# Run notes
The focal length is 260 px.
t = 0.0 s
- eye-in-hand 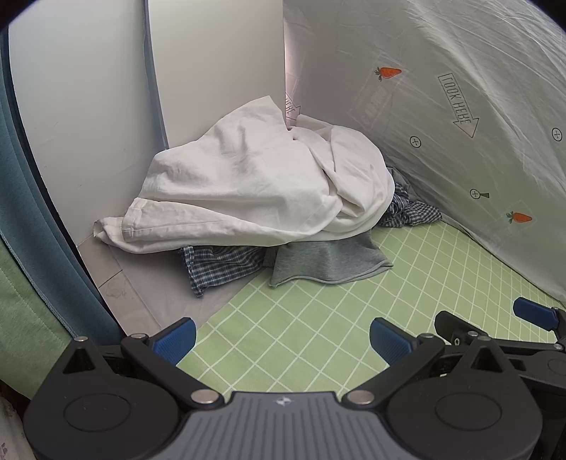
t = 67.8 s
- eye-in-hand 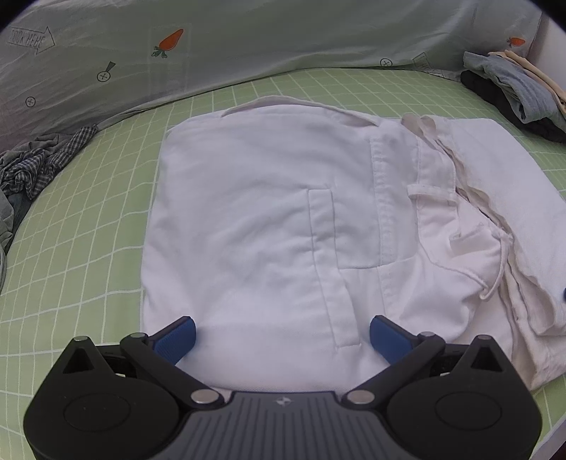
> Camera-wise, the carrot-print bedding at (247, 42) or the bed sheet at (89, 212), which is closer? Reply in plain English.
The bed sheet is in front.
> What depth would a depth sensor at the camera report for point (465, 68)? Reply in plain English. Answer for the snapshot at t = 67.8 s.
That's 41.3 cm.
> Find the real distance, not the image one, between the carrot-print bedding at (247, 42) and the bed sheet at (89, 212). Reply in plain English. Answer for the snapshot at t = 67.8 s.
Best guess: 39.4 cm.
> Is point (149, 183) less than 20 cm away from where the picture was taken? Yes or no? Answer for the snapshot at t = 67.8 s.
No
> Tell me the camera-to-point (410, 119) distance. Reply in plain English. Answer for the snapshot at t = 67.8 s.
Maybe 26.4 cm.
